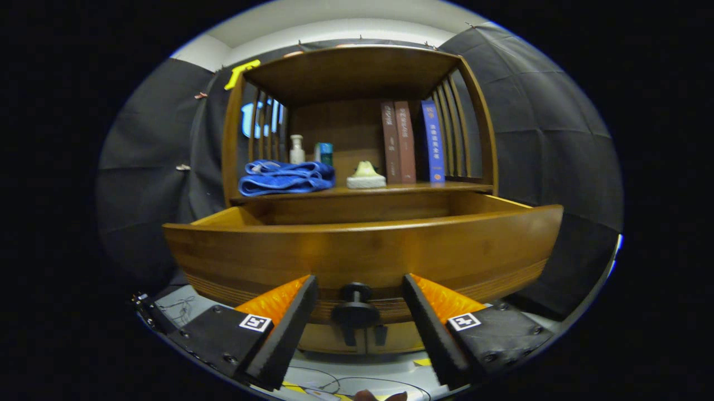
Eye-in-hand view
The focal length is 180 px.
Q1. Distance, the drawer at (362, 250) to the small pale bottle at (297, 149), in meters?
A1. 0.473 m

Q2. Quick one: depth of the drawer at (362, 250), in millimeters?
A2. 134 mm

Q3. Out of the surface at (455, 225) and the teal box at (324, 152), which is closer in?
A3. The surface at (455, 225)

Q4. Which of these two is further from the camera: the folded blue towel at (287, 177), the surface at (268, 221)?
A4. The surface at (268, 221)

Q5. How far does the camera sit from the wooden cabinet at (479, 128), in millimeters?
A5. 275 mm

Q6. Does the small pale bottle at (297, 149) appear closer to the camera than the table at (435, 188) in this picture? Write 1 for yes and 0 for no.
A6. 0

